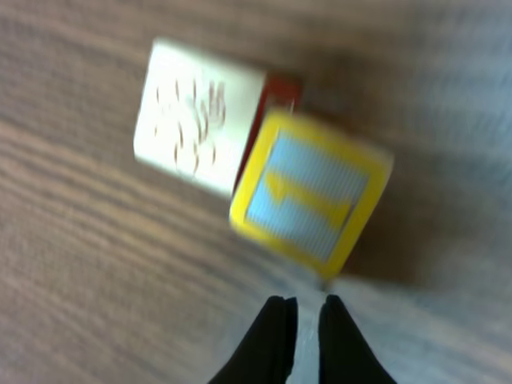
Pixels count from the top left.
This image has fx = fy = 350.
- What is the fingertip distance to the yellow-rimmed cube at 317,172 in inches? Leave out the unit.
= 1.7
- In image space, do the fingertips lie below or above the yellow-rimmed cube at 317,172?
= below
